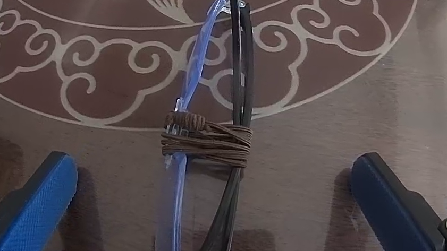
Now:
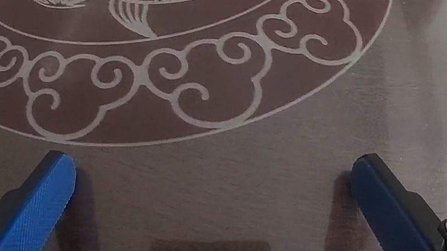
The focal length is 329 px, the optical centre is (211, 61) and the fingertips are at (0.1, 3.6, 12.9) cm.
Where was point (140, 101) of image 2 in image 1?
[179, 86]
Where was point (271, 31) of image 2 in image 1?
[305, 21]
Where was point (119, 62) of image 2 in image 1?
[156, 47]
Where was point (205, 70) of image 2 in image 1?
[243, 57]
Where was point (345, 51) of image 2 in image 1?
[376, 43]
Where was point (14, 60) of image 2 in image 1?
[46, 44]
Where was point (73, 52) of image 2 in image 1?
[107, 36]
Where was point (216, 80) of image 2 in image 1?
[254, 67]
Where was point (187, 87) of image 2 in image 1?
[226, 73]
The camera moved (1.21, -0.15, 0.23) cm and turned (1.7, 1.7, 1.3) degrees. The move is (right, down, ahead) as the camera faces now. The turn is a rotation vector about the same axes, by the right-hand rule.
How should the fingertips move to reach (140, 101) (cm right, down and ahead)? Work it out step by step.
In image 1: (179, 86)
Lens distortion: small
With the camera's turn undone = (179, 86) rotated by (-1.7, -1.7, -1.3) degrees = (170, 97)
Disparity in x = 170 - 140 = 30 px
Pixels from centre = 170 - 211 = -41 px
Depth = (focal length * move right - pixels from centre * move ahead) / disparity = (329 * 1.21 - (-41) * 0.23) / 30 = (398.09 - (-9.43)) / 30 = 407.52 / 30 = 13.6 cm
Right of the camera = (x - centre x) * depth / focal length = (140 - 211) * 13.6 / 329 = -2.9 cm
Down from the camera = (y - centre y) * depth / focal length = (101 - 61) * 13.6 / 329 = 1.7 cm
From the fingertips = (right, down, depth) - fingertips = (-2.9, 1.7, 13.6) - (0.1, 3.6, 12.9) = (-3.0, -1.9, 0.7) cm
If I closed now, would that point be between the fingertips? maybe
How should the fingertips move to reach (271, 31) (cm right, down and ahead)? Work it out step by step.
In image 1: (305, 21)
Lens distortion: too large to triangulate
Depth by eye ≈ 15.3 cm
Right of the camera = (x - centre x) * depth / focal length = (271 - 211) * 15.3 / 329 = 2.8 cm
Down from the camera = (y - centre y) * depth / focal length = (31 - 61) * 15.3 / 329 = -1.4 cm
From the fingertips = (right, down, depth) - fingertips = (2.8, -1.4, 15.3) - (0.1, 3.6, 12.9) = (2.7, -5.0, 2.4) cm
If I closed now, would that point be between the fingertips? no
